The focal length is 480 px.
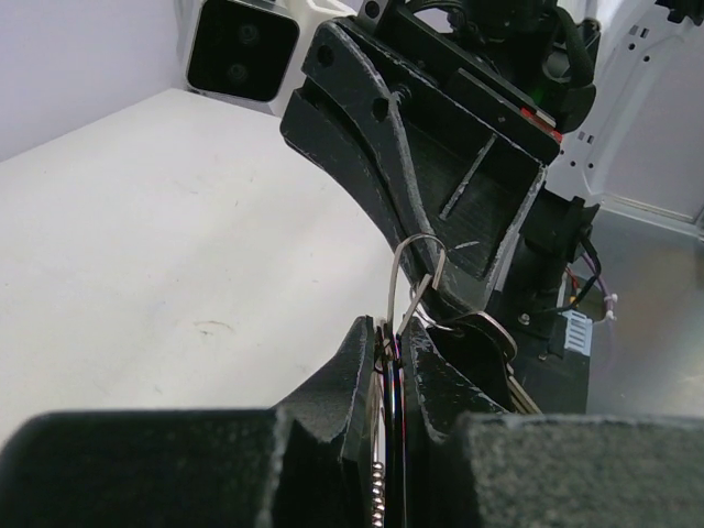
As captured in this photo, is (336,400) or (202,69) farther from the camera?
(202,69)

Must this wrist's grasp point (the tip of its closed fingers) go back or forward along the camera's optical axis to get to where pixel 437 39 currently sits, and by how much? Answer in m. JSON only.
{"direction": "forward", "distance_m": 0.039}

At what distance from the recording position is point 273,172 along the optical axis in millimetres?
787

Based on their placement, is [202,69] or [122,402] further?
[122,402]

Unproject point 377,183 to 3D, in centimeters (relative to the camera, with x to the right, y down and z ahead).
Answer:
(0.9, -2.8, 16.9)

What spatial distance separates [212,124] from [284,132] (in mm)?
747

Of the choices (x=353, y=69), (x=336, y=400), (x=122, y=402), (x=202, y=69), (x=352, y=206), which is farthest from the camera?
(x=352, y=206)

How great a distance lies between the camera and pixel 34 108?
777mm

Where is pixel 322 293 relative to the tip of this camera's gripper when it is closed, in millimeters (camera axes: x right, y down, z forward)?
(-47, 15, 434)

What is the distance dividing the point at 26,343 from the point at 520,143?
0.53 meters

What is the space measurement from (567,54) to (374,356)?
243 mm

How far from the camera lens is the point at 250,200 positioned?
722 mm

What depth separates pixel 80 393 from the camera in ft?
1.53

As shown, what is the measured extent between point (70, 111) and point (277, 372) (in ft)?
2.05

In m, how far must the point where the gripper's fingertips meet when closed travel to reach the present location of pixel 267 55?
0.14

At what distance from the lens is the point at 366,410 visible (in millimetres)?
79

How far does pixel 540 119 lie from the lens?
179 millimetres

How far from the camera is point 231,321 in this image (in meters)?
0.54

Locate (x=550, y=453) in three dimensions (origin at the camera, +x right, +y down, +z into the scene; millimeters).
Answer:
(13, 13, 30)

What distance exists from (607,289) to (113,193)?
70.5 centimetres

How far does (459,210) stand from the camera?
16.0cm

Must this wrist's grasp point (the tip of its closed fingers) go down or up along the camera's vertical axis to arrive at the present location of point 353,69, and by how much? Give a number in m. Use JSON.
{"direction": "up", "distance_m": 0.091}

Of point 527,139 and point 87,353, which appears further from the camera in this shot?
point 87,353

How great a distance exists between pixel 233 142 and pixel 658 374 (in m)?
0.73

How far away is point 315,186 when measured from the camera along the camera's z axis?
30.06 inches

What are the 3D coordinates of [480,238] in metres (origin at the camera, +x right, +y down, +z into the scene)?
(0.042, -0.008, 0.154)

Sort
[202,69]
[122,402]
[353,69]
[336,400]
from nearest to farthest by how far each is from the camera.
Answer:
[336,400] → [353,69] → [202,69] → [122,402]
